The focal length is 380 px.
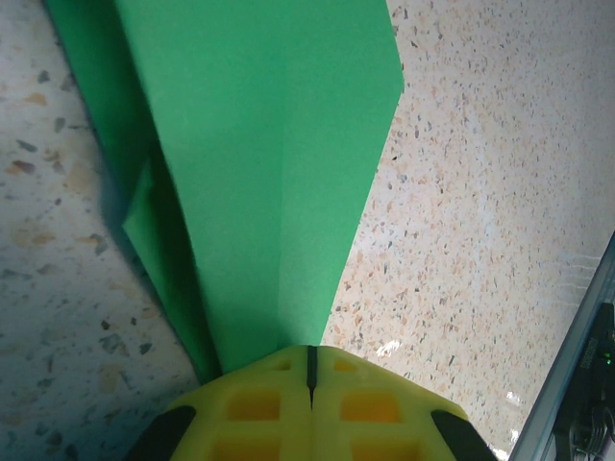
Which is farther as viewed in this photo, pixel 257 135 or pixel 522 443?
pixel 522 443

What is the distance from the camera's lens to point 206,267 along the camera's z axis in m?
0.08

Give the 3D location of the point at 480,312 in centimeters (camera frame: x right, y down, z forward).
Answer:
(8.3, 4.0, 17.9)

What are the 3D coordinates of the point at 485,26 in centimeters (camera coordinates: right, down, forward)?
(8.3, -9.4, 17.2)

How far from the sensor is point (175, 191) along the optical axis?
0.232 ft

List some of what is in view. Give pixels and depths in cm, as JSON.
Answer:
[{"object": "paper", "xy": [258, 173], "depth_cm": 8.4}]

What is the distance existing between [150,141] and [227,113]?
1.8 centimetres

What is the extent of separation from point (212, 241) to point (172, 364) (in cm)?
2.6

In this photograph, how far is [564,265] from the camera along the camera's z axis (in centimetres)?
28.9

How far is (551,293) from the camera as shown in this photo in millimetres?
263

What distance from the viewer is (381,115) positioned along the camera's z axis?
113 mm

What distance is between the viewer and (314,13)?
0.09 m

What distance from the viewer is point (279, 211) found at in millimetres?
88

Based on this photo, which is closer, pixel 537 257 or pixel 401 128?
pixel 401 128

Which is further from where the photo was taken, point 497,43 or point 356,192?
point 497,43

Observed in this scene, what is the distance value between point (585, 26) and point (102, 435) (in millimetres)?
419

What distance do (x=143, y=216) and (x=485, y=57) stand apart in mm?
173

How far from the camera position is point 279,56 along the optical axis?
8.6 centimetres
